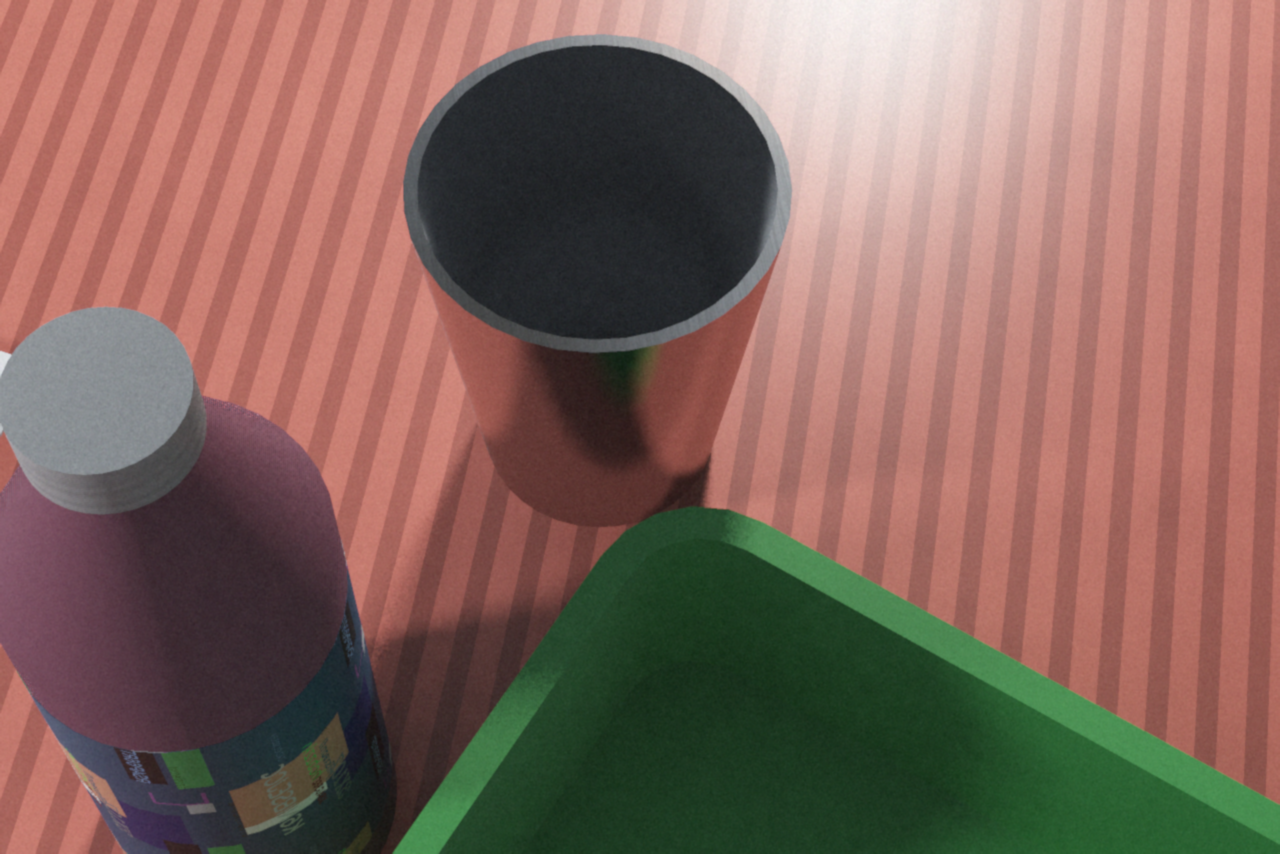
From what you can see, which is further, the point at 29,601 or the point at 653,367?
the point at 653,367

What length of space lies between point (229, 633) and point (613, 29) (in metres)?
0.28

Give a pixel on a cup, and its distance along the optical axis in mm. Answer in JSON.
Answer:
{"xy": [596, 247], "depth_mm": 529}

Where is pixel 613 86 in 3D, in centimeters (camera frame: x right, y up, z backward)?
(-0.6, 7.5, -48.5)

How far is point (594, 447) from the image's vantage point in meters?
0.48

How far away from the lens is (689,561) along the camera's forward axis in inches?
18.29

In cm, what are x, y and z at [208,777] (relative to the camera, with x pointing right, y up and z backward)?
(-7.8, -6.3, -40.0)

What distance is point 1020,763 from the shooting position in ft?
1.51

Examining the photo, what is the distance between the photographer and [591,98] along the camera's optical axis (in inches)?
19.23

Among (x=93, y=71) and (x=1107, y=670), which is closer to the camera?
(x=1107, y=670)

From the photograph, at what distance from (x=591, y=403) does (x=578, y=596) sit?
0.04 m

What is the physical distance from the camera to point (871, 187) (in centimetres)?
58.1

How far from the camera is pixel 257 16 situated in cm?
60.7

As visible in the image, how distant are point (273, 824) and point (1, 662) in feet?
0.38

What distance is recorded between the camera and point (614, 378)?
45.0 cm

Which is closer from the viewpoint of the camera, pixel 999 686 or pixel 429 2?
pixel 999 686

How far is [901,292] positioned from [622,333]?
73 mm

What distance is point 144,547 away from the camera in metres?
0.35
